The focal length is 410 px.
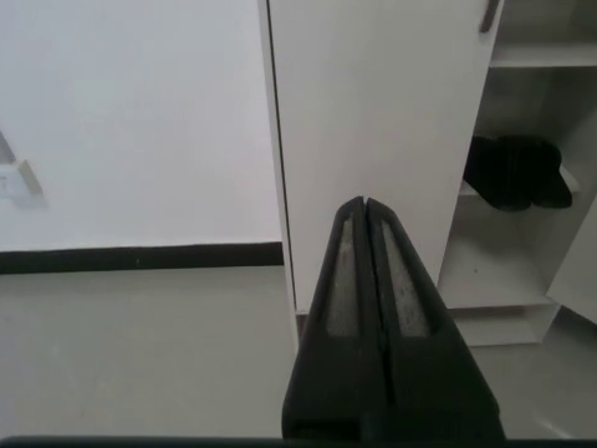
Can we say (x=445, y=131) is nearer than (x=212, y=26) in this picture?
Yes

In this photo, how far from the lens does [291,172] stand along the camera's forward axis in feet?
1.686

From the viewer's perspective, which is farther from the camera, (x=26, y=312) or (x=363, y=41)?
(x=26, y=312)

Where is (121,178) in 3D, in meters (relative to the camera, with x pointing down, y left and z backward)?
(-0.091, 0.352, -0.851)

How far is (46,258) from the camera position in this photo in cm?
97.8

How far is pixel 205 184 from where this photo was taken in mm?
855

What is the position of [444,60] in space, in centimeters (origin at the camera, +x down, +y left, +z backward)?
(-17.6, -15.7, -42.8)

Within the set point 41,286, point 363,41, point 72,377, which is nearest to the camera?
point 363,41

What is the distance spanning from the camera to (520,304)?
27.38 inches

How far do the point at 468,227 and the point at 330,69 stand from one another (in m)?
0.555

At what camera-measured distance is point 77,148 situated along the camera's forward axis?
2.664ft

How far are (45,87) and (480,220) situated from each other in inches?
34.18

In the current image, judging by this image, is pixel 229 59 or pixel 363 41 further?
pixel 229 59

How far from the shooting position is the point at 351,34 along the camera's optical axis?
41.3 centimetres

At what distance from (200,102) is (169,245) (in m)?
0.355

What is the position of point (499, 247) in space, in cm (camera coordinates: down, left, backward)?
(4.7, -40.9, -79.9)

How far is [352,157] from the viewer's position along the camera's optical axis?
1.647 feet

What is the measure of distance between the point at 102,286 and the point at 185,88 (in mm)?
512

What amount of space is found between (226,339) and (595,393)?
2.311 ft

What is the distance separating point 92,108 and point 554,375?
38.64 inches

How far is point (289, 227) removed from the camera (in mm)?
566

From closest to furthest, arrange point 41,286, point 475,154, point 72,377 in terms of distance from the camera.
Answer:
point 475,154, point 72,377, point 41,286

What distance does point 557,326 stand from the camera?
809 millimetres
